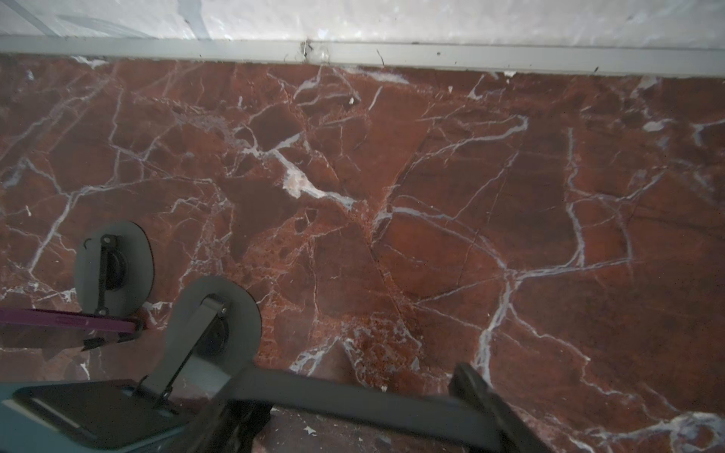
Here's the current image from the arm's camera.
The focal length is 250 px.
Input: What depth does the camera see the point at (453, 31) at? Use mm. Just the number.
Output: 220
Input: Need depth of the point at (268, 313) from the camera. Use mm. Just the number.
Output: 207
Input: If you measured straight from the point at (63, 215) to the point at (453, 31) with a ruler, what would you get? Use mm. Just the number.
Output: 399
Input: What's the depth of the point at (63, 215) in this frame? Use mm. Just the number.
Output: 249
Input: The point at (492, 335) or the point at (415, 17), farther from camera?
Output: point at (415, 17)
